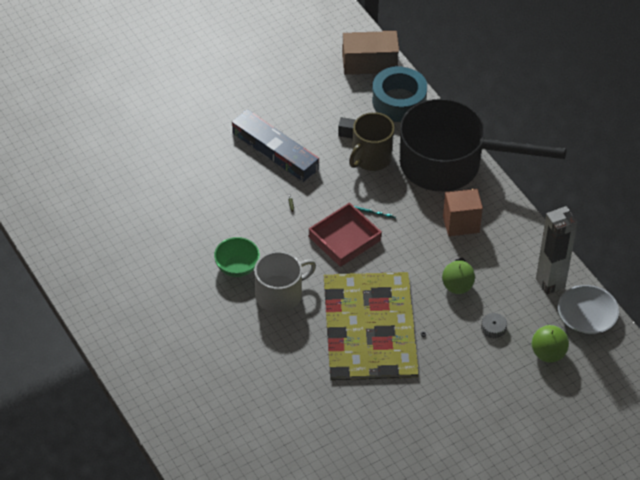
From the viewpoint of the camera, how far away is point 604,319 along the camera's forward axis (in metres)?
3.666

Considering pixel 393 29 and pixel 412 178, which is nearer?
pixel 412 178

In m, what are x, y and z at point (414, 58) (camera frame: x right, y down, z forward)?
(0.265, -0.509, 5.392)

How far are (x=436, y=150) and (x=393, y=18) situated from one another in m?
1.622

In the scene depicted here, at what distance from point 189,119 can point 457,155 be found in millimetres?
560

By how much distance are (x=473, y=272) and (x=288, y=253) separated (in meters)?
0.357

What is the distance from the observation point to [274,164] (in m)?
3.908

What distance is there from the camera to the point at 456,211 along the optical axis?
373.8 cm

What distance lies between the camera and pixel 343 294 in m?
3.687

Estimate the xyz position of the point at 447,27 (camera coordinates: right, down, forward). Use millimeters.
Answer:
(363, -605, 5471)

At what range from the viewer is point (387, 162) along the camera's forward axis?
3.900 metres

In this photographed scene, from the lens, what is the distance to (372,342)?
3.617 metres

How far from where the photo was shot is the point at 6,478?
14.800 ft

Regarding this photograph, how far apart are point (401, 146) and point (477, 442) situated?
2.212 feet

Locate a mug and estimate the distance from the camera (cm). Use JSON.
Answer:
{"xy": [280, 281], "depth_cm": 371.4}

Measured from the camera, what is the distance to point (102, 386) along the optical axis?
3574 millimetres

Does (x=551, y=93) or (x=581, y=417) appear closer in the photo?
(x=581, y=417)

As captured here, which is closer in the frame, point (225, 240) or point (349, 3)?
point (225, 240)
